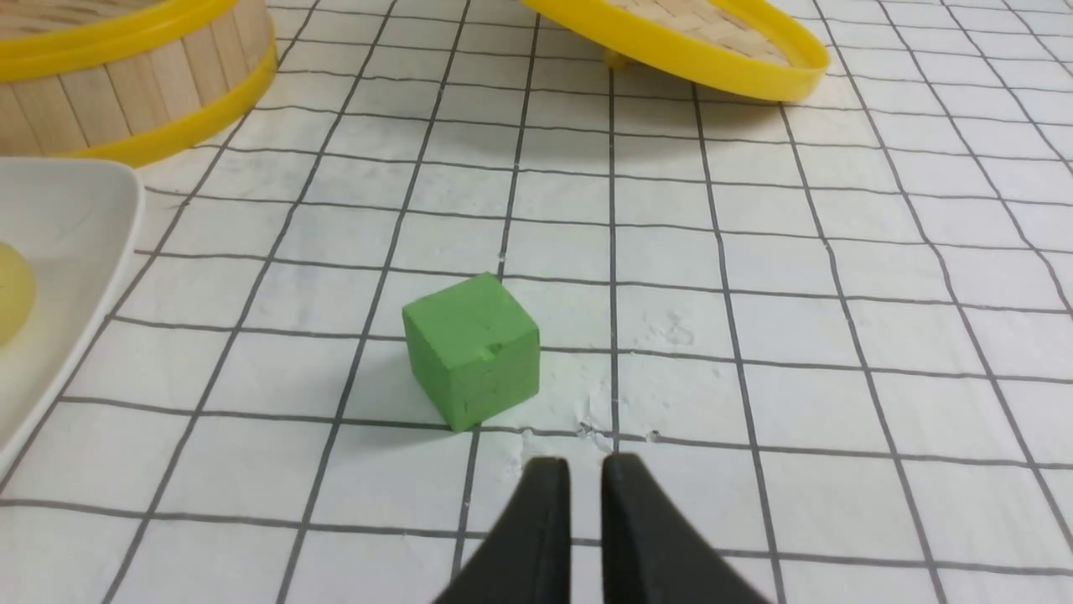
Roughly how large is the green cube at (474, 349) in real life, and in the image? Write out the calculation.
Physical size: about 4.7 cm
Edge pixels: (445, 289), (505, 410)
Apparent size = sqrt((505 - 445)^2 + (410 - 289)^2) = 135 px
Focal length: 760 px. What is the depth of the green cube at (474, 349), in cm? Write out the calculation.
Depth = focal length * physical size / apparent size = 760 * 4.7 / 135 = 26.5 cm
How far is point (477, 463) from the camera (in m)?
0.253
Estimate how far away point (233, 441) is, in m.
0.255
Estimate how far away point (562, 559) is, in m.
0.094
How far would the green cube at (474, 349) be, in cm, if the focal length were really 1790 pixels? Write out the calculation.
Depth = focal length * physical size / apparent size = 1790 * 4.7 / 135 = 62.3 cm
